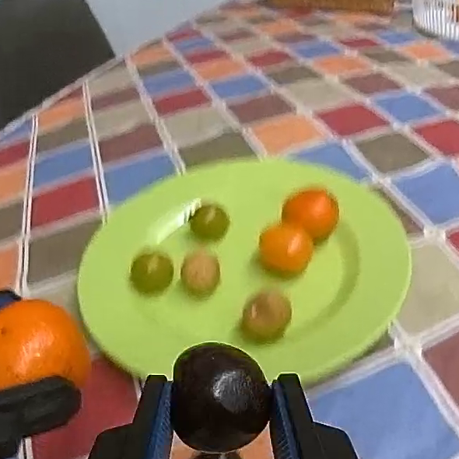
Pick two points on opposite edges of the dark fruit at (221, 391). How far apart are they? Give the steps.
Real size ≈ 2.8 cm
Edges: (221, 344), (221, 452)
Apparent size = 452 - 344 = 108 px
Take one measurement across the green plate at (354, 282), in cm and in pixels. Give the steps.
Real size ≈ 21.8 cm
Edges: (81, 263), (409, 275)
Apparent size = √((409 - 81)² + (275 - 263)²) = 328 px
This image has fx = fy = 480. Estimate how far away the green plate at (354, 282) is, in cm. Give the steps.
Depth = focal length · real size / apparent size = 480 · 21.8 / 328 = 31.9 cm
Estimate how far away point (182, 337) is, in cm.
28.1
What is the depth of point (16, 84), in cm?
99.9
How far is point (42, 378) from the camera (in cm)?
12.6
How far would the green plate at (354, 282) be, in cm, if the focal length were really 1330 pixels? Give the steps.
Depth = focal length · real size / apparent size = 1330 · 21.8 / 328 = 88.4 cm
